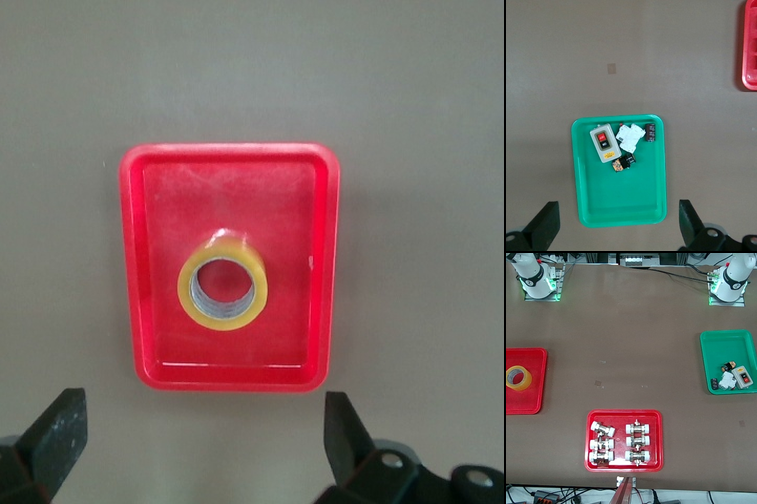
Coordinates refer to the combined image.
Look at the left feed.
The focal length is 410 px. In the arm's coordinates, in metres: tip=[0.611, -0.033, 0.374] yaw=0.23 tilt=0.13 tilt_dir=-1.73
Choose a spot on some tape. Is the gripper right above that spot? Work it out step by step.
Tape: pixel (223, 284)
Going straight down, the gripper lands at: (240, 229)
Error right in the picture: about -0.024 m
Error up in the picture: about -0.077 m
Picture right, in the arm's axes = (cos(yaw), sin(yaw)) = (cos(0.23), sin(0.23)) = (0.974, 0.228)
Picture up, in the arm's axes = (-sin(yaw), cos(yaw)) = (-0.228, 0.974)
Move = error right * picture right + error up * picture up = -0.024 * (0.974, 0.228) + (-0.077) * (-0.228, 0.974) = (-0.006, -0.080) m
Goal = tip + move = (0.611, -0.033) + (-0.006, -0.080) = (0.605, -0.113) m
Length of the move = sqrt((-0.006)^2 + (-0.080)^2) = 0.080 m
Lined up (within 0.02 m)? 0.080 >= 0.02, so no
